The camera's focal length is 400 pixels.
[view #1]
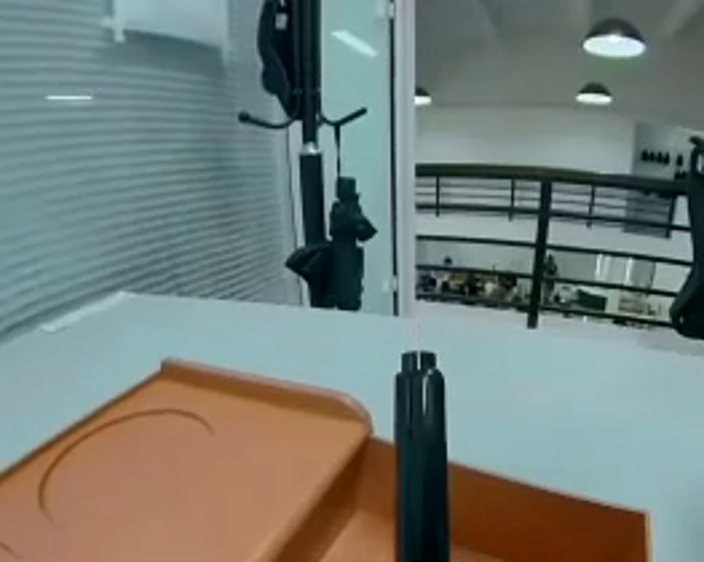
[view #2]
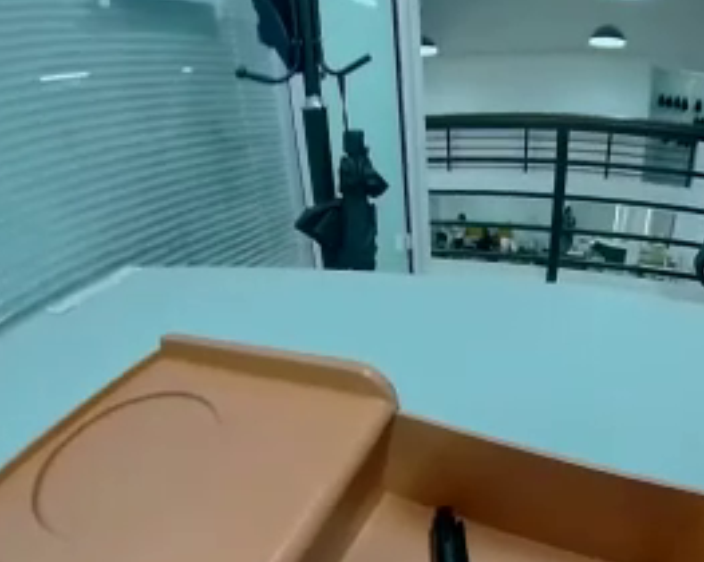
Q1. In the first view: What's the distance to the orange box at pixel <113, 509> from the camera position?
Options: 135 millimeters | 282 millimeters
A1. 135 millimeters

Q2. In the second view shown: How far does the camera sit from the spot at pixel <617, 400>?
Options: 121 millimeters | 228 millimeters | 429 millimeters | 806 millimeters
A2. 228 millimeters

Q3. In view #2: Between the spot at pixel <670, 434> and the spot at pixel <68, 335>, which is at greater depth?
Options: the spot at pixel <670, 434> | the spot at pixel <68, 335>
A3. the spot at pixel <68, 335>

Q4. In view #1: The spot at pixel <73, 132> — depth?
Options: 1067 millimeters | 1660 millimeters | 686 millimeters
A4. 686 millimeters

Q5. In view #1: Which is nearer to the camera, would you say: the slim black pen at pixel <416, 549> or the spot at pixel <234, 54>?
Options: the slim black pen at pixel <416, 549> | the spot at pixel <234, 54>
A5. the slim black pen at pixel <416, 549>

